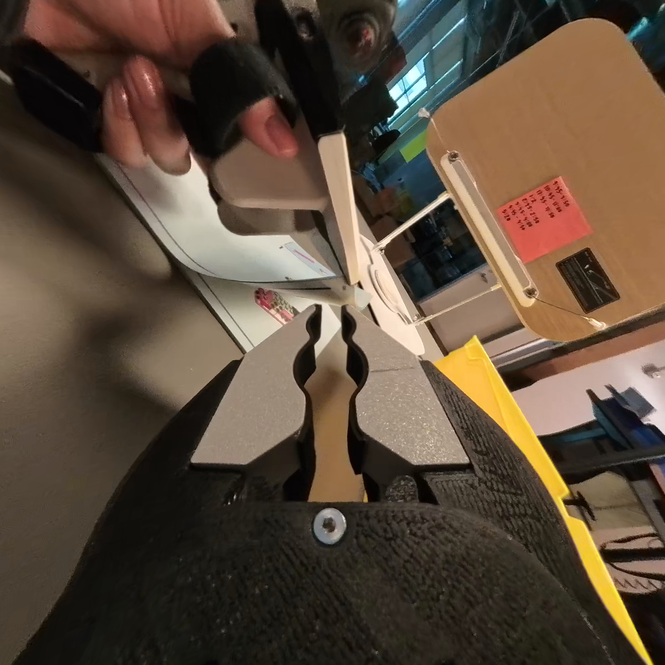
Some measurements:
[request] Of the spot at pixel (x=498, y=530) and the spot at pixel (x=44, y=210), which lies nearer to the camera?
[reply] the spot at pixel (x=498, y=530)
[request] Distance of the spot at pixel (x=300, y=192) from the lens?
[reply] approx. 12.3 centimeters
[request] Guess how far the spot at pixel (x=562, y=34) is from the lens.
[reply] approx. 33.1 centimeters
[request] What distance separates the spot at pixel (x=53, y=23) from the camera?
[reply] approx. 10.5 centimeters
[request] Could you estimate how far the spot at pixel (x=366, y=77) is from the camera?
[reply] approx. 361.5 centimeters
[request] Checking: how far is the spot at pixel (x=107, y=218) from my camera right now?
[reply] approx. 13.3 centimeters
